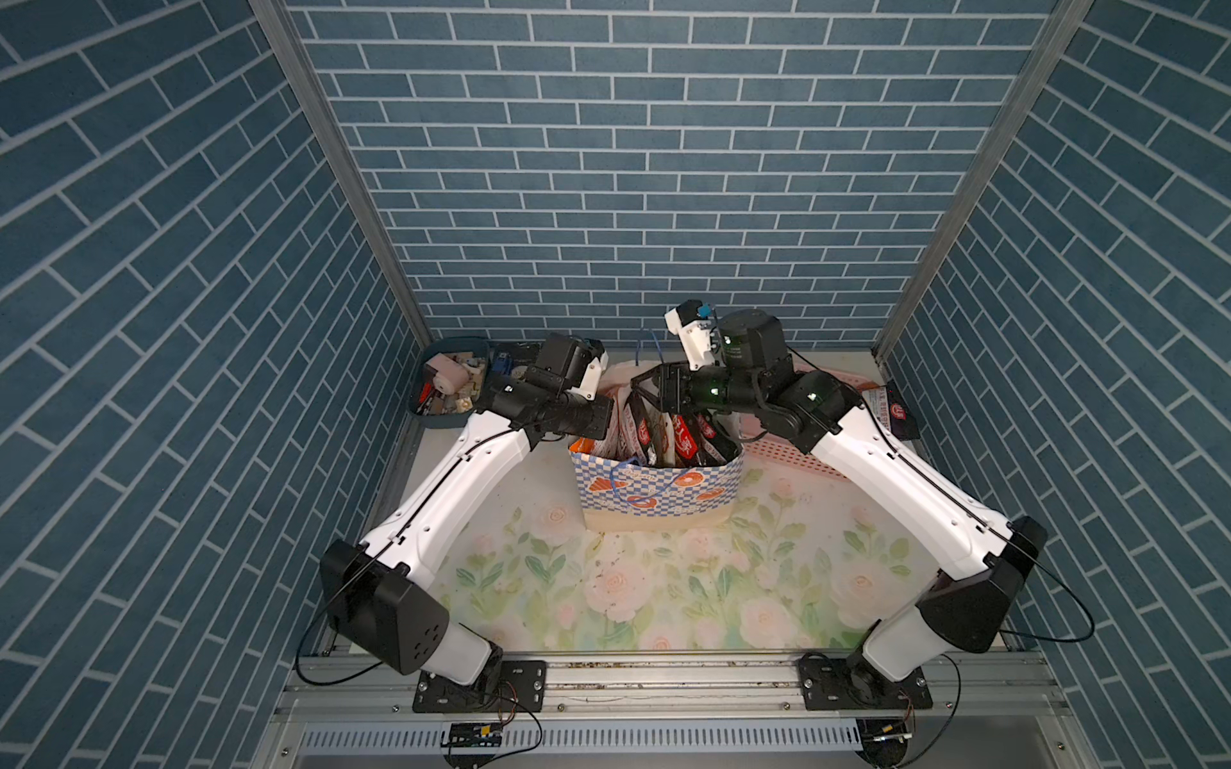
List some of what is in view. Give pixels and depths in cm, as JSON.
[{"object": "teal stationery tray", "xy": [454, 372], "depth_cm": 110.8}]
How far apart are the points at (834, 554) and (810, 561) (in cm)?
5.7
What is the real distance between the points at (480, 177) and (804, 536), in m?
0.943
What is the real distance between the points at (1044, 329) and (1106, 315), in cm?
10.3
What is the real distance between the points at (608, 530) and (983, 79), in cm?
103.1
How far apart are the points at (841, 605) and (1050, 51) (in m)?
0.970
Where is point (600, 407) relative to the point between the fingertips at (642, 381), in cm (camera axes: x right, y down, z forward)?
-6.2, 3.8, -0.3
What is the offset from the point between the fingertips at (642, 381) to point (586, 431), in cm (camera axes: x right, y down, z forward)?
-8.3, 7.4, 0.1
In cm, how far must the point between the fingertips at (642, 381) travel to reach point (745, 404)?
18.1
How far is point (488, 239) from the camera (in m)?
1.027
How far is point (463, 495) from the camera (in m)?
0.466
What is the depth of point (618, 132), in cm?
85.7
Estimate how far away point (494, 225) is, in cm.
100.2
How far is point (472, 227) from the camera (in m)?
1.000
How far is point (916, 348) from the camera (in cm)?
113.7
